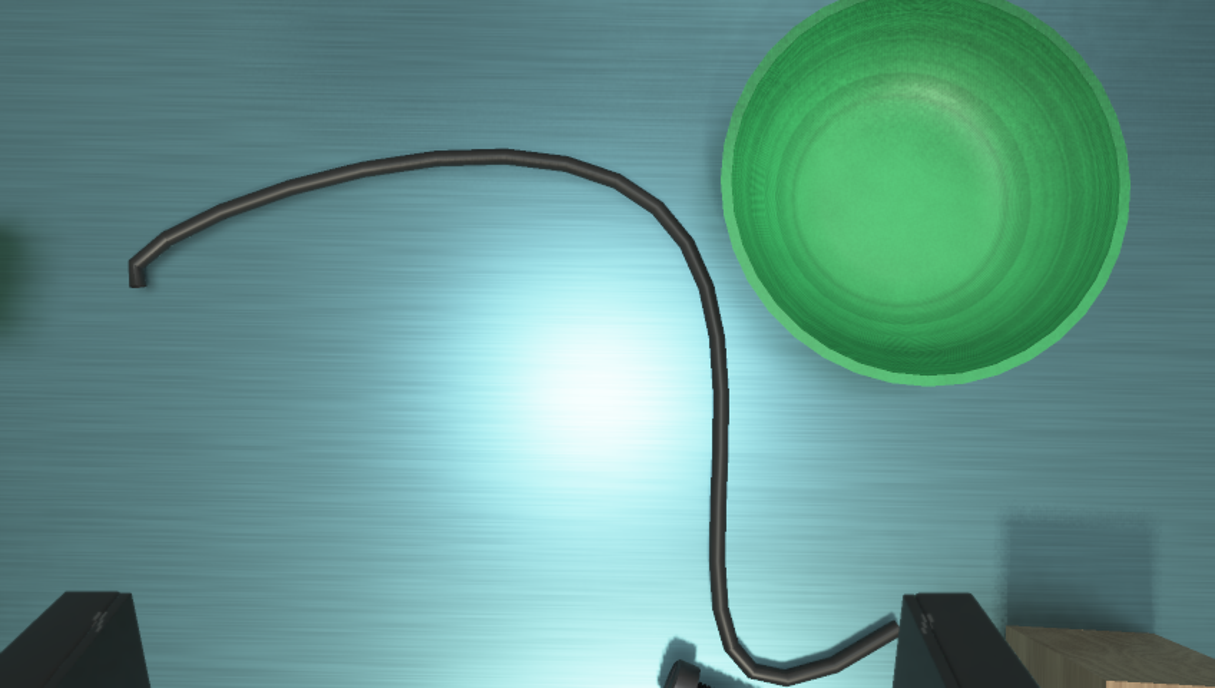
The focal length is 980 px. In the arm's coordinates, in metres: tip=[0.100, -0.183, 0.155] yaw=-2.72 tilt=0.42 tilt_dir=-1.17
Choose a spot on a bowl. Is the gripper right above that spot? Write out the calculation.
Bowl: at (926, 187)
Where the gripper would land: (581, 496)
Error right in the picture ~ 0.108 m
Error up in the picture ~ 0.096 m
Picture right, in the arm's axes = (cos(yaw), sin(yaw)) = (cos(-2.72), sin(-2.72)) = (-0.912, -0.409)
Picture up, in the arm's axes = (-sin(yaw), cos(yaw)) = (0.409, -0.912)
Move = error right * picture right + error up * picture up = 0.108 * (-0.912, -0.409) + 0.096 * (0.409, -0.912) = (-0.059, -0.132) m
Goal = tip + move = (0.100, -0.183) + (-0.059, -0.132) = (0.041, -0.315) m
Distance to move = sqrt((-0.059)**2 + (-0.132)**2) = 0.145 m
Lined up (within 0.02 m)? 0.145 >= 0.02, so no
